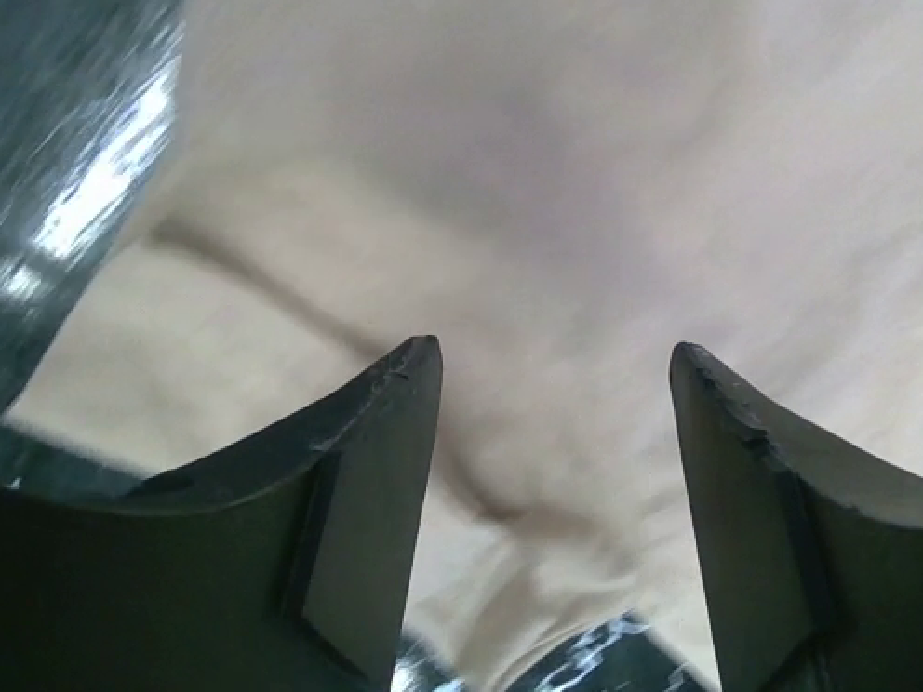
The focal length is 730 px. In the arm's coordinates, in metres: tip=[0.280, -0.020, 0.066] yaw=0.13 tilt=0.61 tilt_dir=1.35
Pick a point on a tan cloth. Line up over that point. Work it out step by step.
Tan cloth: at (559, 95)
Going straight down, the gripper lands at: (509, 279)
Gap right in the image ≈ 0.014 m
Gap up in the image ≈ 0.051 m
Image right, in the arm's axes = (cos(yaw), sin(yaw)) = (cos(0.13), sin(0.13)) = (0.992, 0.130)
Image up, in the arm's axes = (-sin(yaw), cos(yaw)) = (-0.130, 0.992)
Move = gap right × image right + gap up × image up = 0.014 × (0.992, 0.130) + 0.051 × (-0.130, 0.992) = (0.007, 0.052) m
New position = tip + move = (0.280, -0.020) + (0.007, 0.052) = (0.287, 0.032) m
Length of the move = √(0.007² + 0.052²) = 0.052 m
Lined up before the move (within 0.02 m)? 0.052 ≥ 0.02, so no
